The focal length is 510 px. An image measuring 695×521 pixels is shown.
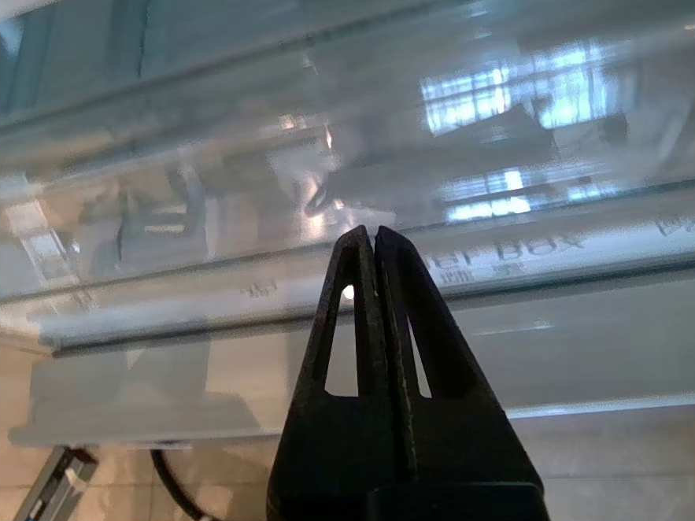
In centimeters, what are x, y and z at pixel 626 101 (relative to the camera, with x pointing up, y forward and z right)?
(5.5, 17.9, 9.5)

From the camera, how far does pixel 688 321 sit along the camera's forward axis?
0.25 meters

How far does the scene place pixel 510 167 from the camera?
207 mm

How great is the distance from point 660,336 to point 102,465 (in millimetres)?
1273

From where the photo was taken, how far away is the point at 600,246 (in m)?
0.25

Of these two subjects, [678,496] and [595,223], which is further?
[678,496]

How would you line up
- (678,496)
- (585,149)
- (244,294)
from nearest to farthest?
1. (585,149)
2. (244,294)
3. (678,496)

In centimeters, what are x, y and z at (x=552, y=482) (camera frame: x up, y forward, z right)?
(-38.6, 90.4, 35.3)

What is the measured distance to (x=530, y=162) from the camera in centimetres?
20.6

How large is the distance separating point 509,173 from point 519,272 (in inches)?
2.97

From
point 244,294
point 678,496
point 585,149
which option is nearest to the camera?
point 585,149

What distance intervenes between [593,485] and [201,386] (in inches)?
32.92

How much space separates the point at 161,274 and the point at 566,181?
19.9 centimetres

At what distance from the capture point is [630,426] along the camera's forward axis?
0.91 metres

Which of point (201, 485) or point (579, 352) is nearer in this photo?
point (579, 352)

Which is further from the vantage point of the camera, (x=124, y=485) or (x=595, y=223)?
(x=124, y=485)

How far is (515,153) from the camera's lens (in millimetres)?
202

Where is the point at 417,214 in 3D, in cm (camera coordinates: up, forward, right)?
(2.0, 22.7, 3.0)

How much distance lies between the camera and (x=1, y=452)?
4.230 feet

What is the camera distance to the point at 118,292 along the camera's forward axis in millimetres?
285

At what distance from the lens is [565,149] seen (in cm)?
20.1

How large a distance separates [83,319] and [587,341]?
11.43 inches

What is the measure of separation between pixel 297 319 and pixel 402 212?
0.11 m
